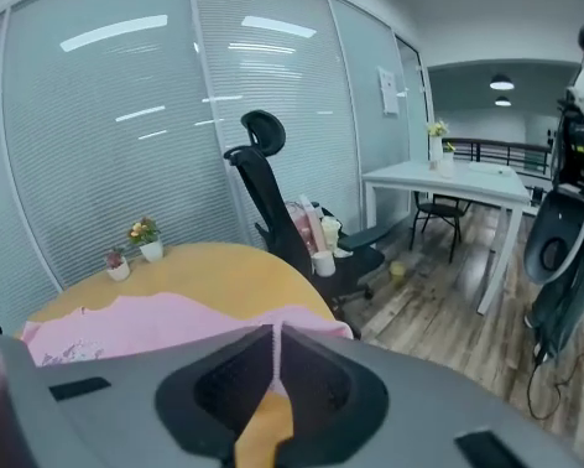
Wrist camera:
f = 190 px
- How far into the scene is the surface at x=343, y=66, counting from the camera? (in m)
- It's roughly 1.172 meters from the lens.
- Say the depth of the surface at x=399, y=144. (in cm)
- That's 186.7 centimeters.
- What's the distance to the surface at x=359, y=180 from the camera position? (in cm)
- 157.5 centimeters or so.
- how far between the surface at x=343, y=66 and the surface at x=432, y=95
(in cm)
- It comes to 221.6 centimeters.
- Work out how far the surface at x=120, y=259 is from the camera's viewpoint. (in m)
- The camera is 0.454 meters from the surface at x=120, y=259.
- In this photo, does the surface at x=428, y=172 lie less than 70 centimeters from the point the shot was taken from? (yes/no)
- no
